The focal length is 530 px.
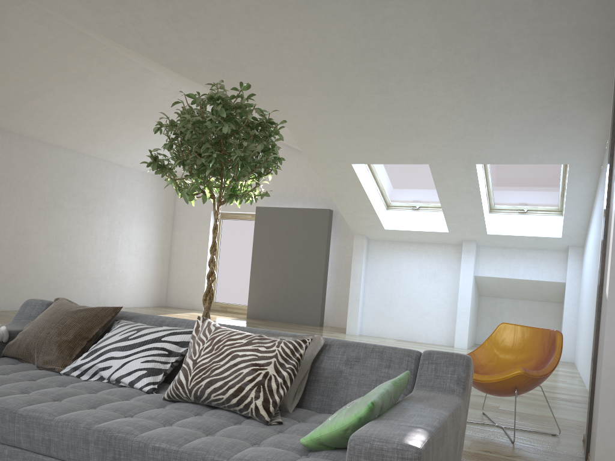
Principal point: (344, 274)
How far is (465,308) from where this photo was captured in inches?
332

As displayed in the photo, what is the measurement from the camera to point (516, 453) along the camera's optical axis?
3183mm

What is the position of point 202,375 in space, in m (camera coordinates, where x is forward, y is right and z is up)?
(2.05, -0.55, -0.39)

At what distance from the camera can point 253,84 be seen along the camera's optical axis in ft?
19.8

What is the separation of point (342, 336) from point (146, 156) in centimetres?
521

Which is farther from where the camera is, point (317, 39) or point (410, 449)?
point (317, 39)

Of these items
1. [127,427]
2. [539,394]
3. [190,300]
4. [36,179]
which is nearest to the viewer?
[127,427]

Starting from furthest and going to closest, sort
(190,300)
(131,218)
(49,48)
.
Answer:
(190,300), (131,218), (49,48)

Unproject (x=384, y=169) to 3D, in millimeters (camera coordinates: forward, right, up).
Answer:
(7797, 580, 1539)

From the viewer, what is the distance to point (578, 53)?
469 centimetres

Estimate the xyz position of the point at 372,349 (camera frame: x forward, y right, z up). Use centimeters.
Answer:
(228, 12, -32)

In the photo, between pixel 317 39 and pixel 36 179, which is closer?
pixel 317 39

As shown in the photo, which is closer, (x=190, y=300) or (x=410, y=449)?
(x=410, y=449)

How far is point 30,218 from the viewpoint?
8625mm

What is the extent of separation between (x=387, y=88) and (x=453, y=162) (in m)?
1.46

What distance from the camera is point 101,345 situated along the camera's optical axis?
2425mm

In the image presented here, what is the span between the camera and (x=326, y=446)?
168 cm

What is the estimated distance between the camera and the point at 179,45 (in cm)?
570

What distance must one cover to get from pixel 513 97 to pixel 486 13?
107 cm

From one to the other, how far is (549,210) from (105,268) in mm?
7943

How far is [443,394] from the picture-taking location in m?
2.05

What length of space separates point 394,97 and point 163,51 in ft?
8.51

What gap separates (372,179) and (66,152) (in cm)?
536
